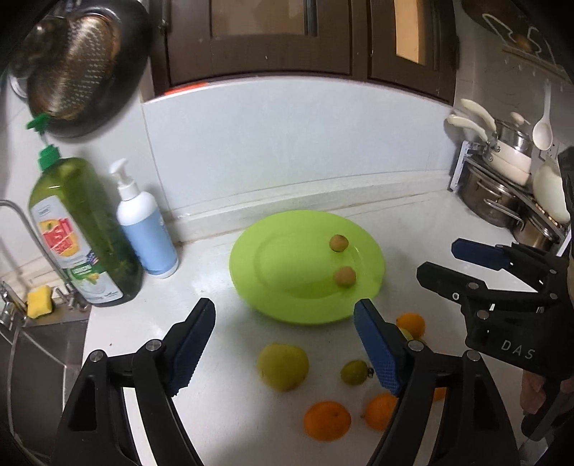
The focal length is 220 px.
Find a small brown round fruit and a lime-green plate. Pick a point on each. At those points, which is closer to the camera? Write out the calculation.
Small brown round fruit: pixel (345, 277), depth ≈ 27.0 cm
Lime-green plate: pixel (283, 264), depth ≈ 31.4 cm
Comparison: 27.0 < 31.4
Closer to the camera: small brown round fruit
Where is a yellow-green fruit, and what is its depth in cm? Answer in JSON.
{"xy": [282, 364], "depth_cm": 17.1}
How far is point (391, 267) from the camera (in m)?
0.308
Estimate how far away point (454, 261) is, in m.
0.308
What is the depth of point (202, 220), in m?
0.350
